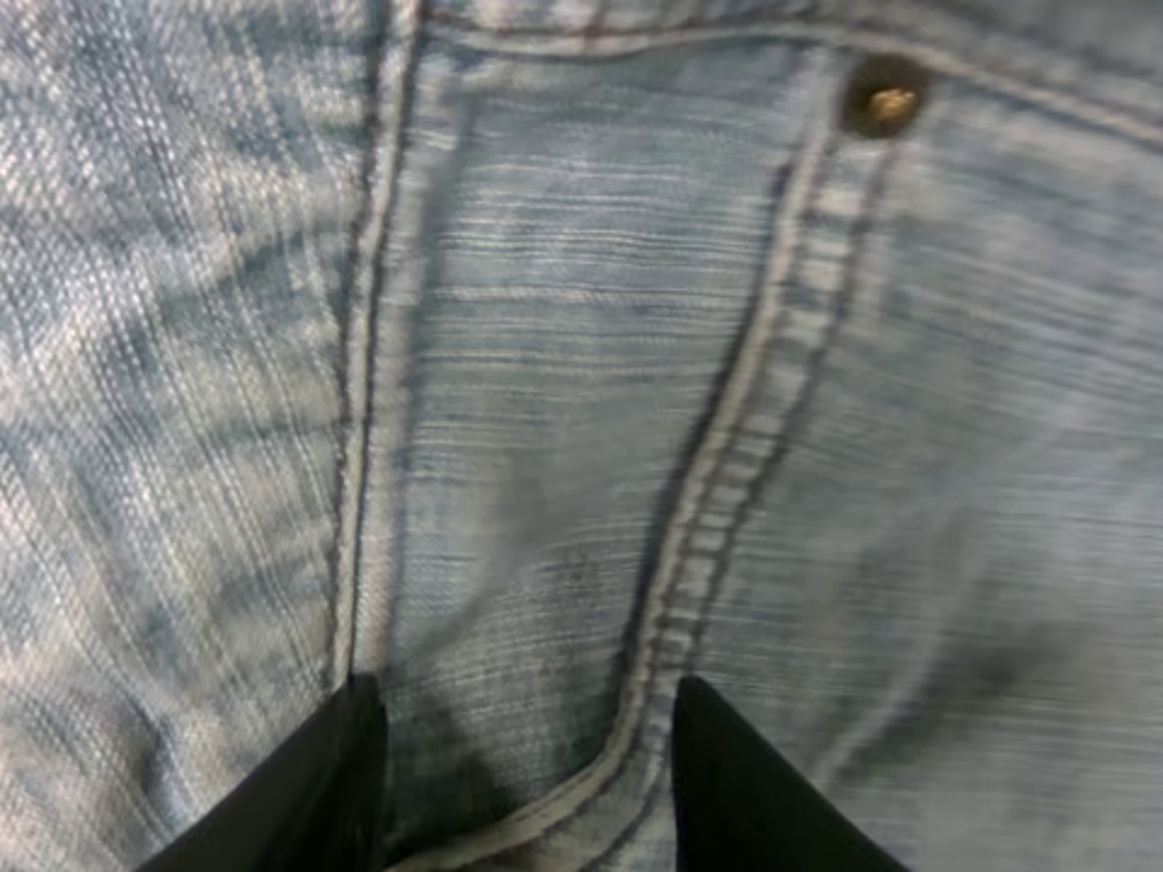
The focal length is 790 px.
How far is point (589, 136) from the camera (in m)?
0.127
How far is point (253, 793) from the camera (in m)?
0.065
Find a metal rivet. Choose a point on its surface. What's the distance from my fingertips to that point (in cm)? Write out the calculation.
Where the fingertips would meet: at (526, 717), depth ≈ 9.5 cm
Metal rivet: at (885, 88), depth ≈ 13.5 cm
Ahead = object depth − fingertip depth = 13.5 − 9.5 = 4.0 cm
Right of the fingertips ≈ 6.2 cm
Down from the fingertips ≈ -9.5 cm
Distance = √(ahead² + right² + down²) = √(4.0² + 6.2² + (-9.5)²) = 12.0 cm
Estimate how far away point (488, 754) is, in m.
0.131
